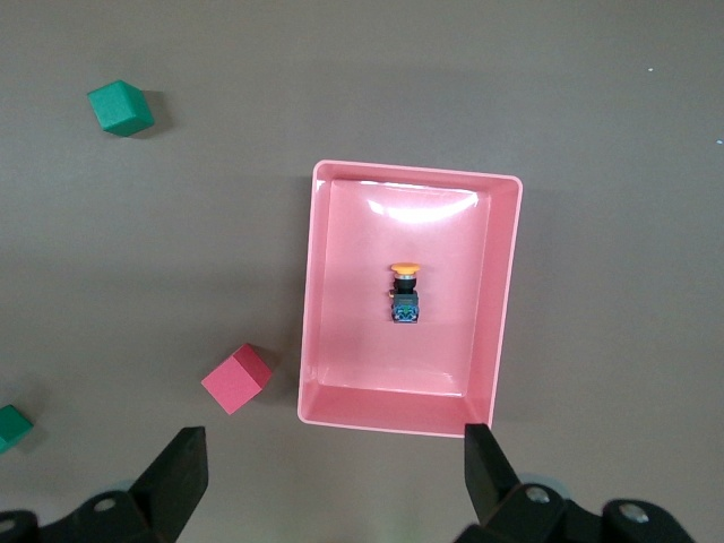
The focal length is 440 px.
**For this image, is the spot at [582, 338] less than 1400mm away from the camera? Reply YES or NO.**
YES

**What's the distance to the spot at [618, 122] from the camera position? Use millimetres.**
574

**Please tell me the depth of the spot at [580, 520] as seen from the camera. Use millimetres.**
101

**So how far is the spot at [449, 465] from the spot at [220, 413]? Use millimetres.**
351

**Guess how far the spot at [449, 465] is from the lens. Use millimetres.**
649

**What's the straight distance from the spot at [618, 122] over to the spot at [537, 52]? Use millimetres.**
141

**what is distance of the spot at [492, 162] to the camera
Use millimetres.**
587

